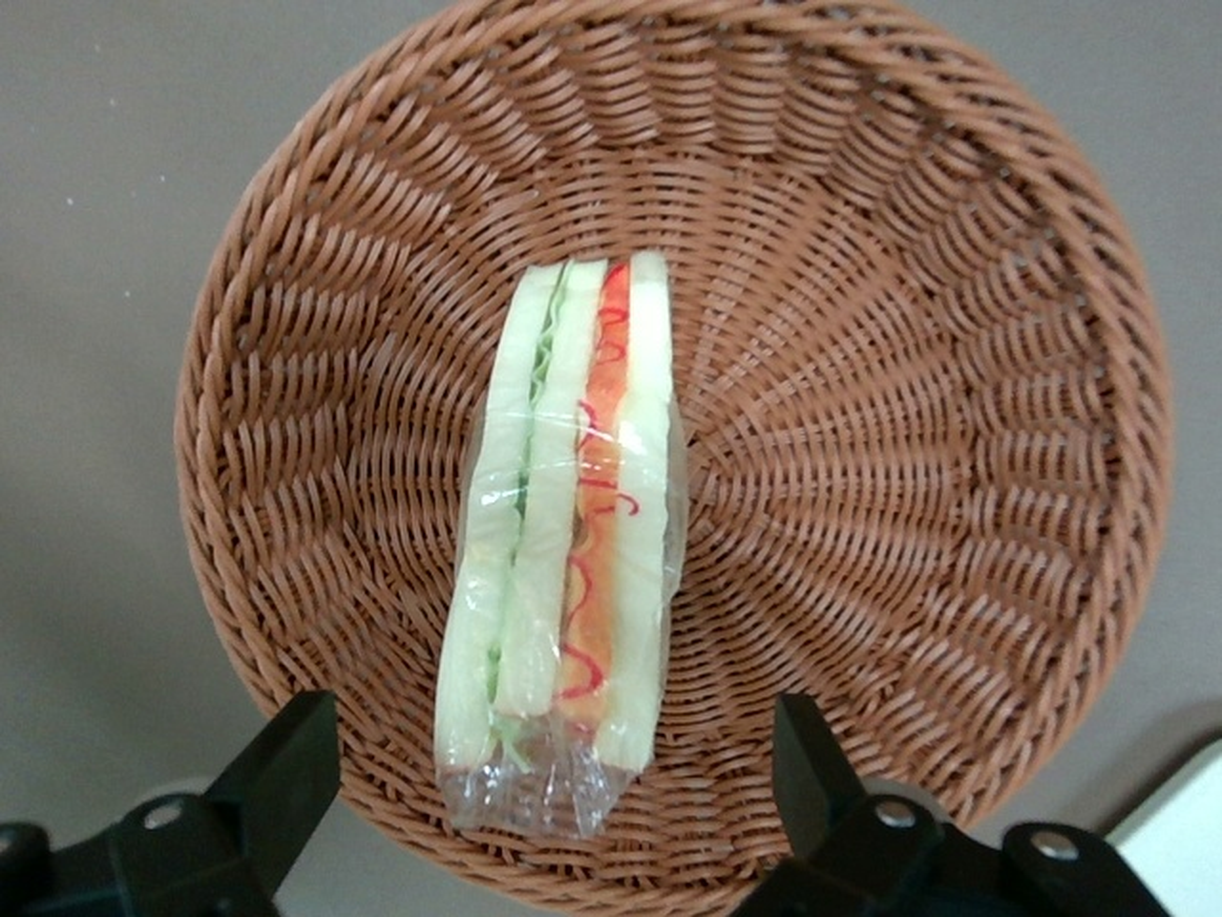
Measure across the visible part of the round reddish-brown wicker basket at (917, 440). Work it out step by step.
True size ≈ 29.0 cm
Edge pixels: (178, 458), (1169, 458)
Size in the image = 1169 - 178 = 991 px
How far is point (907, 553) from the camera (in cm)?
25.9
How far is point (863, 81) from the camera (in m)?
0.20
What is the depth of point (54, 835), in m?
0.32
